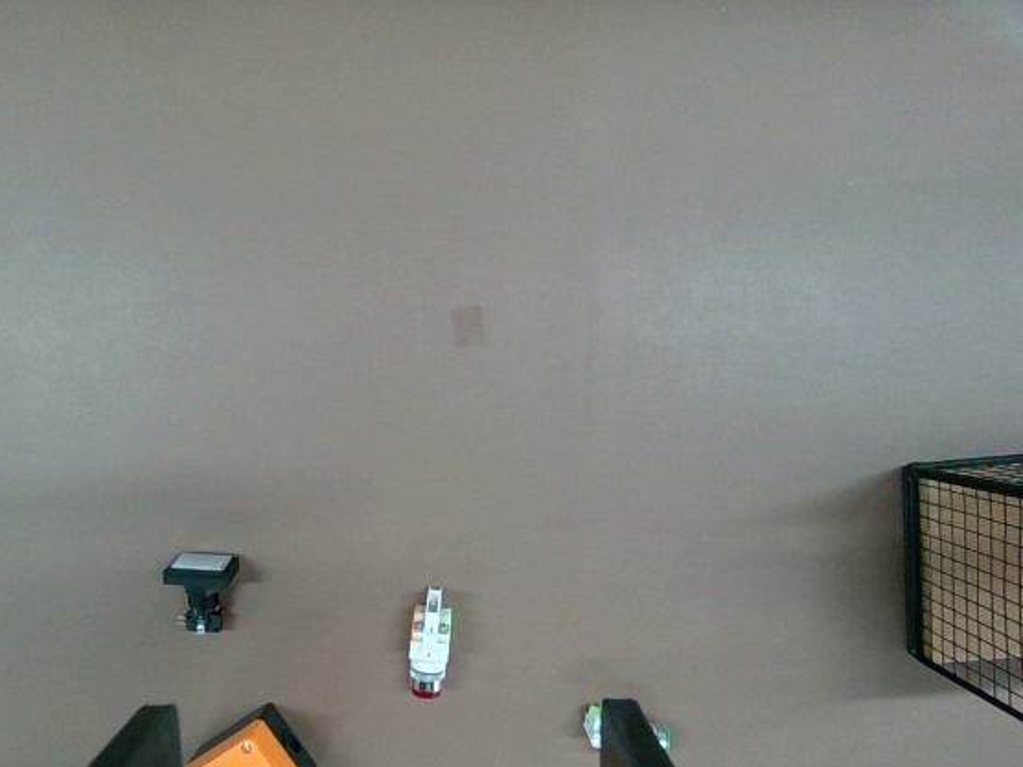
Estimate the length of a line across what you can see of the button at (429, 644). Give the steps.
True span ≈ 8.7 cm
Endpoints: (424, 698), (436, 588)
Span in the image = √((436 - 424)² + (698 - 588)²) = 111 px
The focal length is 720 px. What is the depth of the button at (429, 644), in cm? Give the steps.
Distance from the camera = focal length · true span / span in the image = 720 · 8.7 / 111 = 56.4 cm
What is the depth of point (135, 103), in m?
0.539
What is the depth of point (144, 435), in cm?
56.5
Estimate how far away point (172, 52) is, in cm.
53.5
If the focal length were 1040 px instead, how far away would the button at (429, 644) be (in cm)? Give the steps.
Distance from the camera = focal length · true span / span in the image = 1040 · 8.7 / 111 = 81.5 cm
